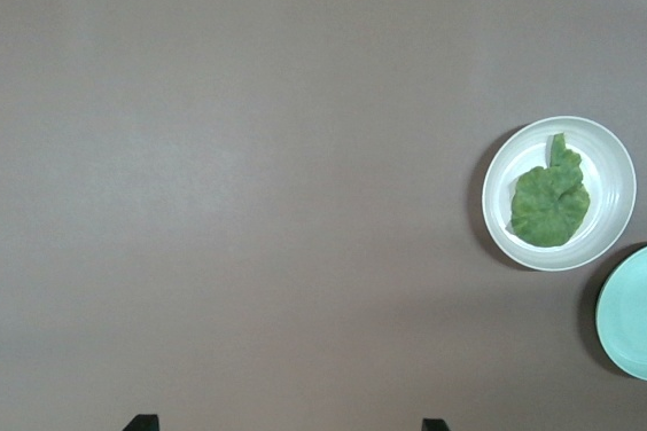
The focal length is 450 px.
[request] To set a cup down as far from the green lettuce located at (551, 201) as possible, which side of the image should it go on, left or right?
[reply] left
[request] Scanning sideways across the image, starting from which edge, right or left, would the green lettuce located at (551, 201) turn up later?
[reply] left
